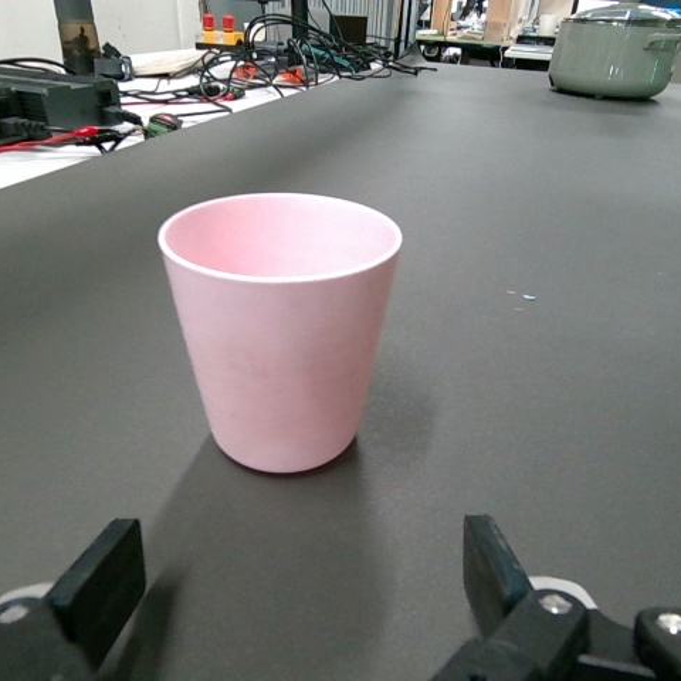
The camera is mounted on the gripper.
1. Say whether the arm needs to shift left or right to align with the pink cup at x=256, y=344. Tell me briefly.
Left, that's it.
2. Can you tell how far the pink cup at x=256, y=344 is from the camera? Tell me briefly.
About 15.7 cm from the camera.
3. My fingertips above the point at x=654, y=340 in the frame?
No.
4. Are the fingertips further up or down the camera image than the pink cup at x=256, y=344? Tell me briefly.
In the camera image, the fingertips appear further down.
